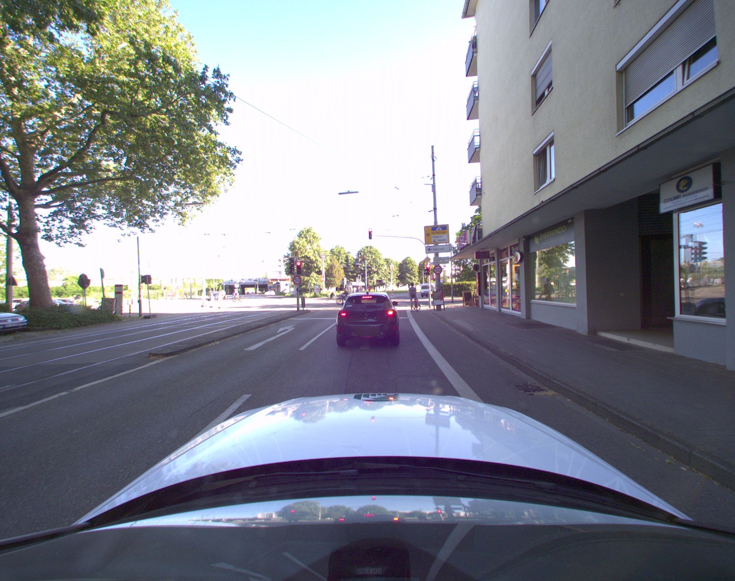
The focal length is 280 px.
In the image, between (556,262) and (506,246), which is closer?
(556,262)

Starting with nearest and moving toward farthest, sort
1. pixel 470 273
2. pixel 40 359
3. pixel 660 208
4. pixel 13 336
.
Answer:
1. pixel 660 208
2. pixel 40 359
3. pixel 13 336
4. pixel 470 273

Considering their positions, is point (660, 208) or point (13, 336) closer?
point (660, 208)

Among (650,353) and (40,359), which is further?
(40,359)

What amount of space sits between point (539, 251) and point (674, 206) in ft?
19.4

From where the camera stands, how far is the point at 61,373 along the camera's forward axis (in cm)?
523

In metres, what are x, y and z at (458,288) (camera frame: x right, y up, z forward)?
(11.46, 0.10, 36.53)

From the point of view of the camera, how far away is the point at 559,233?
8414 mm

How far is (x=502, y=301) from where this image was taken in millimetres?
13456

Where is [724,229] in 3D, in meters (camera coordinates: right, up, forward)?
(5.14, 0.85, 4.02)

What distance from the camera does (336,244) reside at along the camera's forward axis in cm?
7722

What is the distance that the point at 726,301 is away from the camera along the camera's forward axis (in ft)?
13.2

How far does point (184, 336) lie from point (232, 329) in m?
1.49

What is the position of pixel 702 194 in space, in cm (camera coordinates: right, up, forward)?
(514, 145, 428)

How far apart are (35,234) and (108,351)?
1384 centimetres

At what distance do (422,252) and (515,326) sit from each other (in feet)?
31.2

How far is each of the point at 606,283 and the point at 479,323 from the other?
389 centimetres

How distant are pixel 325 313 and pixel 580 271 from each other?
13580mm

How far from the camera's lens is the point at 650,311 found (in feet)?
23.3

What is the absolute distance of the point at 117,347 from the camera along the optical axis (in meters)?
7.72

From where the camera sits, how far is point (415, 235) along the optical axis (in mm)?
17960

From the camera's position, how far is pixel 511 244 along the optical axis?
12028mm

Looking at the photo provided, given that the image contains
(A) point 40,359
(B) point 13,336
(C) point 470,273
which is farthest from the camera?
(C) point 470,273
